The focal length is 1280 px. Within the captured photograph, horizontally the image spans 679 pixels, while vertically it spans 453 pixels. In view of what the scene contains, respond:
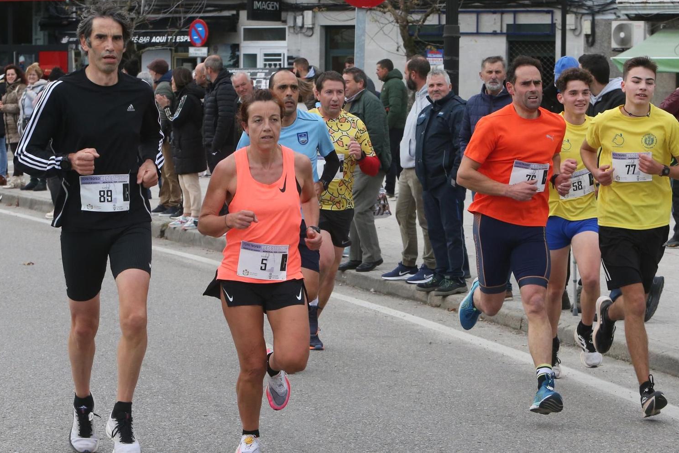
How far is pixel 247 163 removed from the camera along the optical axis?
5.89 m

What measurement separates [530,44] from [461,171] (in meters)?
23.9

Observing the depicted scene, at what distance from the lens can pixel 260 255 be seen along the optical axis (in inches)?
226

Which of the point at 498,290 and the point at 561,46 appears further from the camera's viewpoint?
the point at 561,46

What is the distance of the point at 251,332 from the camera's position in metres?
5.73

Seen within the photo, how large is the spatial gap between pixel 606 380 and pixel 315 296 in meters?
1.90

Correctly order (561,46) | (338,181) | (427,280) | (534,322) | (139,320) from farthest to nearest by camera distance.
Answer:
(561,46), (427,280), (338,181), (534,322), (139,320)

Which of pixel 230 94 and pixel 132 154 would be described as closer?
pixel 132 154

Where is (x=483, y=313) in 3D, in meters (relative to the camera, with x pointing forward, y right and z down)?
(9.38, 1.06, 0.64)

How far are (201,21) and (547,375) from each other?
24.0 m

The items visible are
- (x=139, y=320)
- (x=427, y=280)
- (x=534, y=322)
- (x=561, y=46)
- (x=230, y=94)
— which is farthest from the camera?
(x=561, y=46)

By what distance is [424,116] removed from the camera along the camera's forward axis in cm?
1045

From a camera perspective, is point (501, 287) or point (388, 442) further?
point (501, 287)

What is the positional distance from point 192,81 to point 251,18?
1721 centimetres

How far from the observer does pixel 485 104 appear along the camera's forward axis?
31.8 ft

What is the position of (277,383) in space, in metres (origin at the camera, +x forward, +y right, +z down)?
(6.17, -0.30, 0.76)

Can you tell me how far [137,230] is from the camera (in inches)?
230

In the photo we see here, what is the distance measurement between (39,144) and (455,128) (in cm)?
501

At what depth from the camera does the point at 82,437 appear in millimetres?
5940

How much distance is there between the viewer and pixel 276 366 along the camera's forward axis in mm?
5871

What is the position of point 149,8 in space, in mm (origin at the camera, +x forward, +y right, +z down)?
(35074, -5219, -5973)

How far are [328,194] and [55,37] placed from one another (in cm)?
3135

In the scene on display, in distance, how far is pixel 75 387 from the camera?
6271 mm
